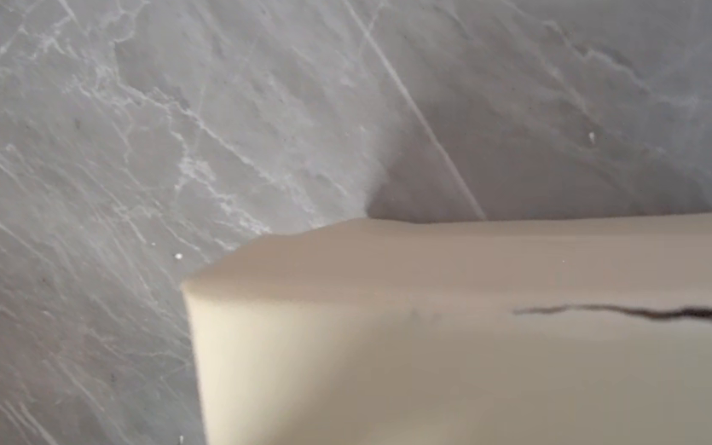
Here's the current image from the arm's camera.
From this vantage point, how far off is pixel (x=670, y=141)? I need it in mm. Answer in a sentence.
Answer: The camera sees pixel (x=670, y=141) at a depth of 109 millimeters.
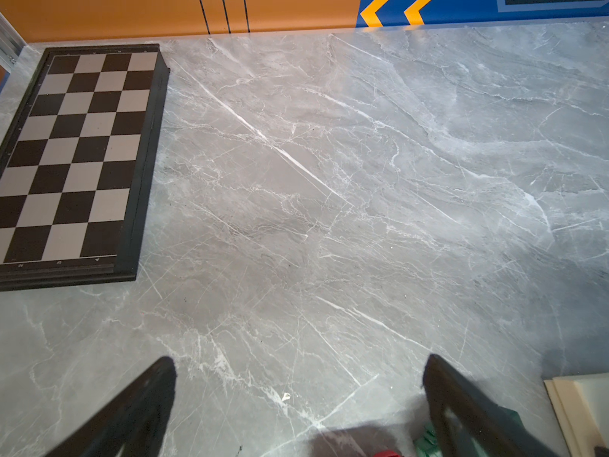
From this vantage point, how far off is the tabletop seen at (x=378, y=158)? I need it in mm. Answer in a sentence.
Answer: The camera sees the tabletop seen at (x=378, y=158) at a depth of 348 millimeters.
